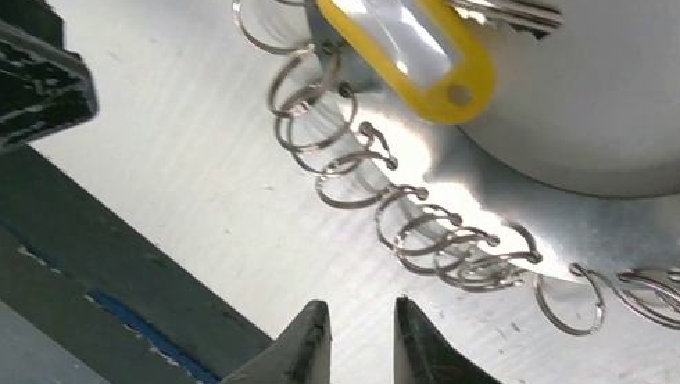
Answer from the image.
> Could you estimate how far point column 129, row 111 is from the camera?
~0.198 m
> point column 229, row 300 or point column 643, row 139 nearer to camera
point column 643, row 139
> I'd like the distance from the camera to point column 170, row 359.
~0.276 m
